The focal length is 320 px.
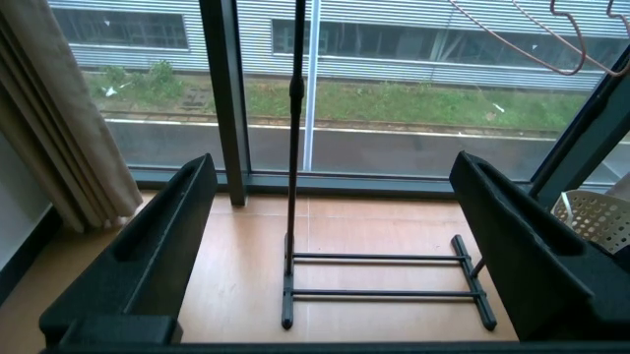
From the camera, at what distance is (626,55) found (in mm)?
1159
